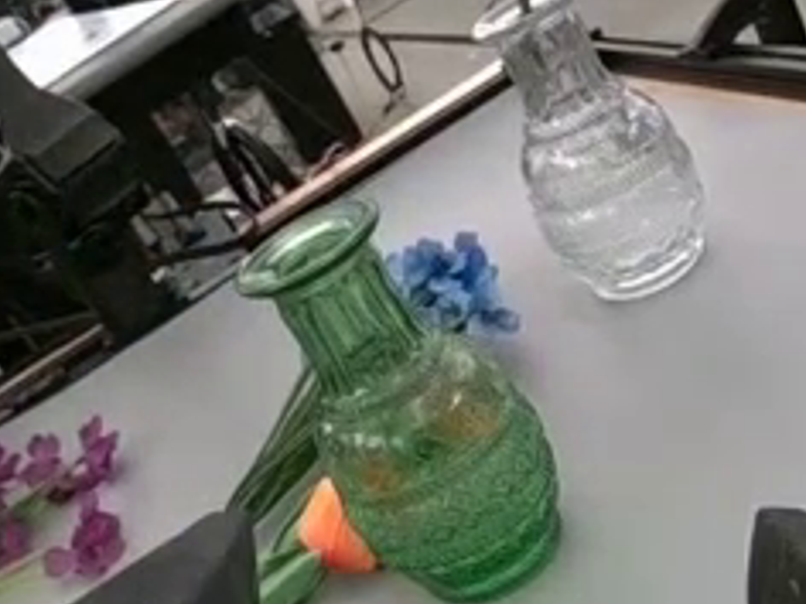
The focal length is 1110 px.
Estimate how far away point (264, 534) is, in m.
0.475
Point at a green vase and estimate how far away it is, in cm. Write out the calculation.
Pixel: (438, 455)
Edge pixels: (322, 213), (503, 592)
Size in pixels = sqrt((503 - 322)**2 + (592 - 213)**2) = 420 px
True size ~ 13.6 cm
Depth = focal length * true size / size in pixels = 1110 * 13.6 / 420 = 35.9 cm
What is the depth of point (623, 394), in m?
0.436
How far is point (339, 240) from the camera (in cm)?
32.6
